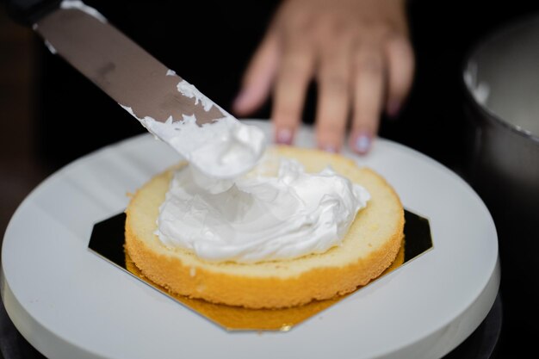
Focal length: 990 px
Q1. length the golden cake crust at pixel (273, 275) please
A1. 0.153 m

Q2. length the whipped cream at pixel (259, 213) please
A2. 0.121 m

